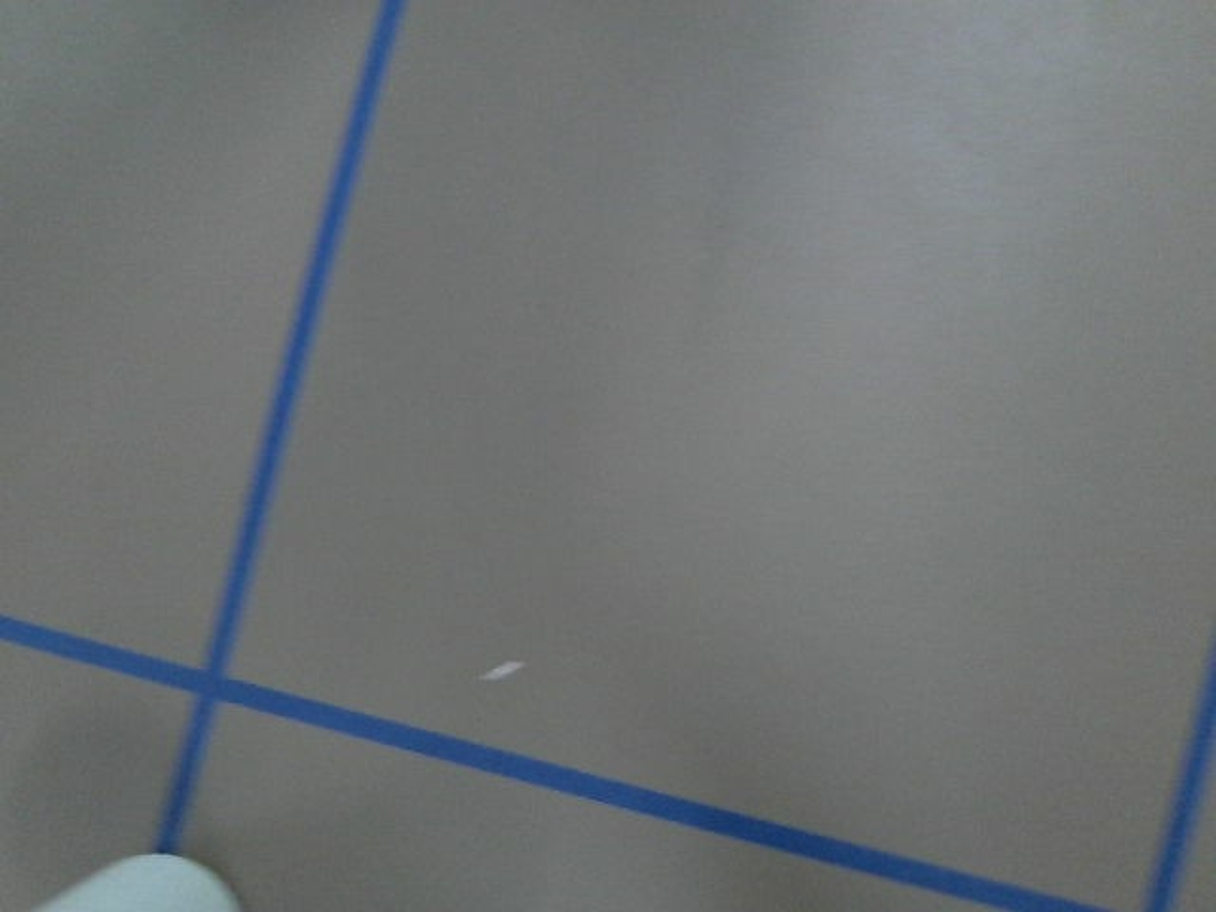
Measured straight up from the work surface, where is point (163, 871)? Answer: Its height is 2.0 centimetres.
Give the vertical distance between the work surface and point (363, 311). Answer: It's 0.0 centimetres up.
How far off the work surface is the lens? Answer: The camera is at 35.8 centimetres.
